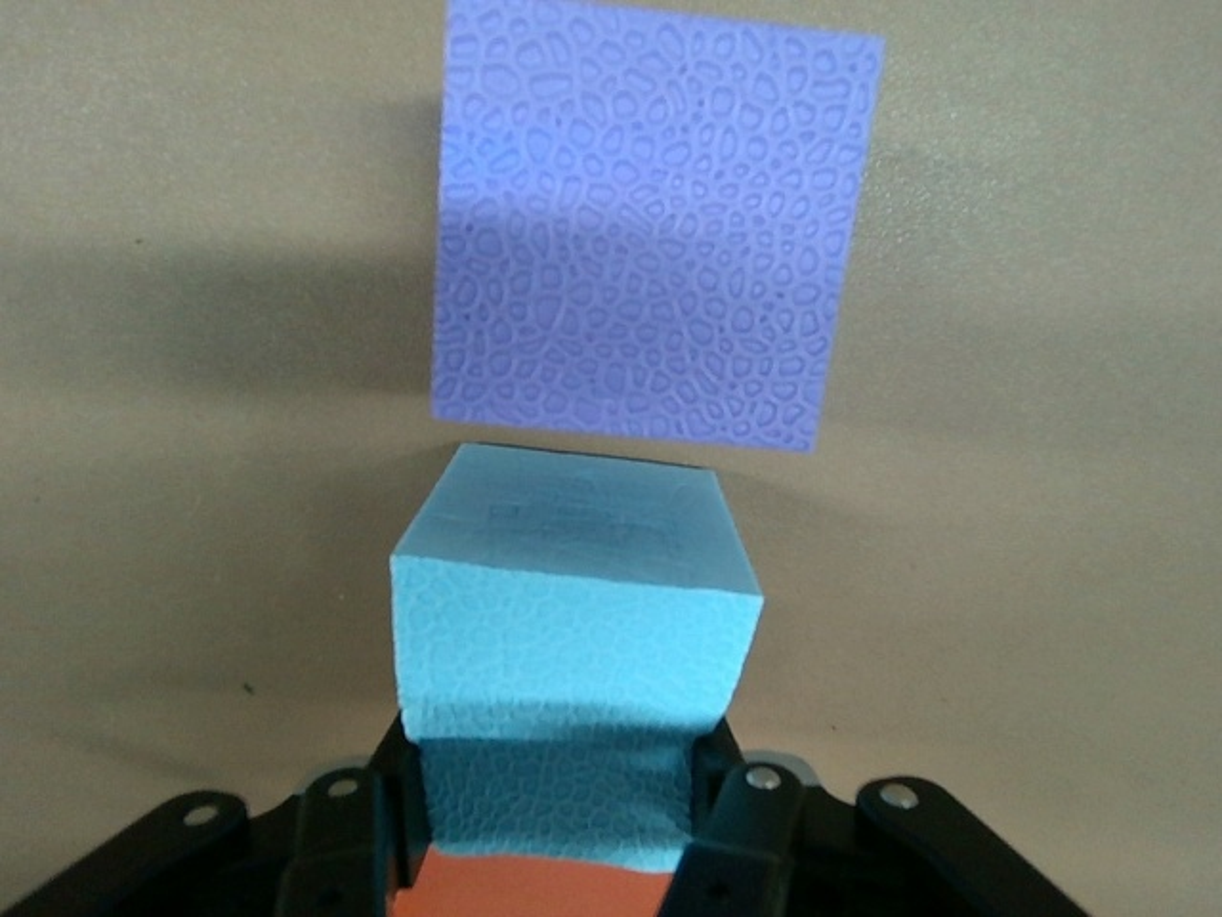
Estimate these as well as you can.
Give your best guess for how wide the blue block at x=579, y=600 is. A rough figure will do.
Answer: 6 cm.
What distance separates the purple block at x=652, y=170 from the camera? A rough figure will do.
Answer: 10 cm.
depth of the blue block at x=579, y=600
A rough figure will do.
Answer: 12 cm.
